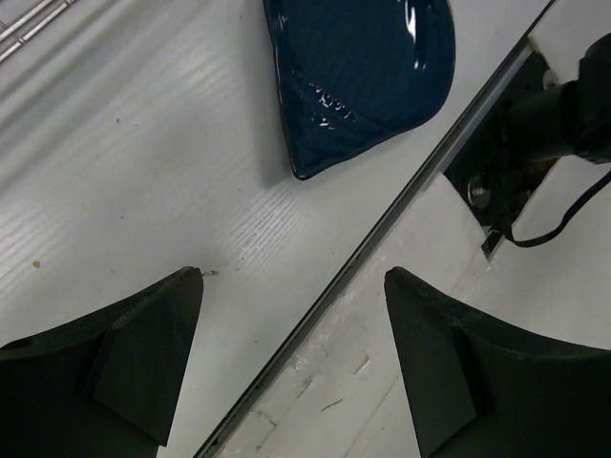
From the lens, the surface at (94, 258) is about 8.2in away.
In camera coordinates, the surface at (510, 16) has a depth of 15.6in.
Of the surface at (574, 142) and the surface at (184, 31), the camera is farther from the surface at (574, 142).
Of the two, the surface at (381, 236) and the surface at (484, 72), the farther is the surface at (484, 72).
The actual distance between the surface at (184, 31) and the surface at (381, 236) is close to 8.0in.
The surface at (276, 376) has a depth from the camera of 10.1in.
